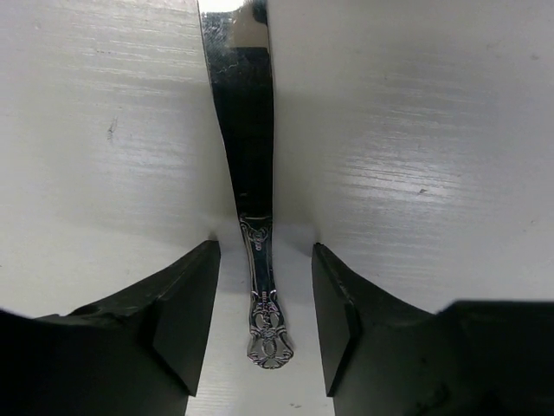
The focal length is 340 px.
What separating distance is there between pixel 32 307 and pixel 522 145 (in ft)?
0.77

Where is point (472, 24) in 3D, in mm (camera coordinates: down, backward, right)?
(-58, -104, 60)

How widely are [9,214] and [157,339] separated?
110 millimetres

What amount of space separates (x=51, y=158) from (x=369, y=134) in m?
0.12

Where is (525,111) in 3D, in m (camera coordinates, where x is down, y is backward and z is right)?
(-0.035, -0.120, 0.088)

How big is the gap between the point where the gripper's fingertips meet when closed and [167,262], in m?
0.05

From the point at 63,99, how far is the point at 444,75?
0.13 m

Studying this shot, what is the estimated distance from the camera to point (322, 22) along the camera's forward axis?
0.10 meters

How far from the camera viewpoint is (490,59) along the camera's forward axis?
110mm

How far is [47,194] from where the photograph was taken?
0.14 metres

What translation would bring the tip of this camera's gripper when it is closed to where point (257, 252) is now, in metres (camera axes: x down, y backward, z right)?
(0.002, -0.002, -0.003)

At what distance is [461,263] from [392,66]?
4.00 inches

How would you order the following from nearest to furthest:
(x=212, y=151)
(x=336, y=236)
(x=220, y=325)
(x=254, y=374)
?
1. (x=212, y=151)
2. (x=336, y=236)
3. (x=220, y=325)
4. (x=254, y=374)

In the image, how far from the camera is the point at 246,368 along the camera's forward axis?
20.8 cm

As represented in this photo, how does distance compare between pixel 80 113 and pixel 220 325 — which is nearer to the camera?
pixel 80 113

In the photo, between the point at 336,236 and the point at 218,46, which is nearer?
the point at 218,46

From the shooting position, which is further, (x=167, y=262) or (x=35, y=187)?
(x=167, y=262)

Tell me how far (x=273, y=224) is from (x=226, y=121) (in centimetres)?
4.8

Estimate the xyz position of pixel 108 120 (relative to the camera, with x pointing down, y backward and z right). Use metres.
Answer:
(-0.032, -0.118, -0.059)

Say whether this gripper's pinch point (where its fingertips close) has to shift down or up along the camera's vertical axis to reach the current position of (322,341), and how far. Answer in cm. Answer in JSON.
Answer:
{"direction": "down", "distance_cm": 2.7}

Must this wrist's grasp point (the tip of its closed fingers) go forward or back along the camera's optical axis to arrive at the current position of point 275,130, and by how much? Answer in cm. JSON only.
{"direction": "back", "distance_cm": 2.8}

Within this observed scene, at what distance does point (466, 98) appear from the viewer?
0.12 meters

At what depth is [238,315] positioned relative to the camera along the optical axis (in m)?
0.18

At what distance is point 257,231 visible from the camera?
0.14 meters

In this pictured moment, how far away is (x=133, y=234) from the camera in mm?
147

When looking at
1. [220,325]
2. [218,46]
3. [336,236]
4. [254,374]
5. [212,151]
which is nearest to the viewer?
[218,46]

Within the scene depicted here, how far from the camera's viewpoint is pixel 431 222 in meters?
0.15
